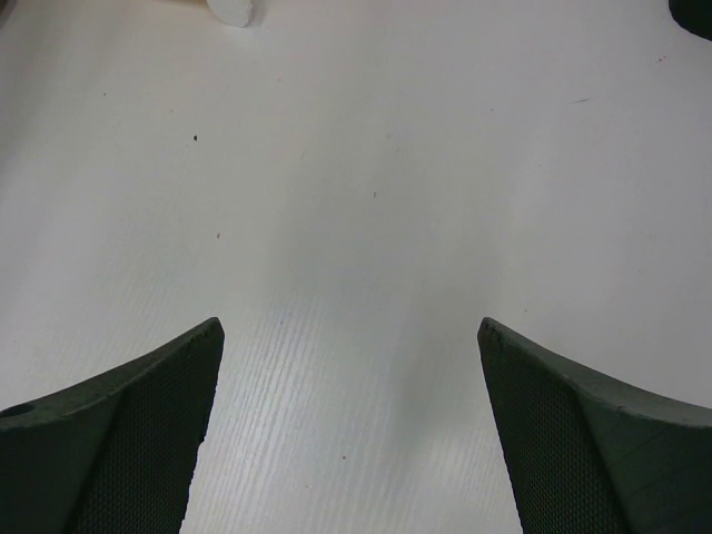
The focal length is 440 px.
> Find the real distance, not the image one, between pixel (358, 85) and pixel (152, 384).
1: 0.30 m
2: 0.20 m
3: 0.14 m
1
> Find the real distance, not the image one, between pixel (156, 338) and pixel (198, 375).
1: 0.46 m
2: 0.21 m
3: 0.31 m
2
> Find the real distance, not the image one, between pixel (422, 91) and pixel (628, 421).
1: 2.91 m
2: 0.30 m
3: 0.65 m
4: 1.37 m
2
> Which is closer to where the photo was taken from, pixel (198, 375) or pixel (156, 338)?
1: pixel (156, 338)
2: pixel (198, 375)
2
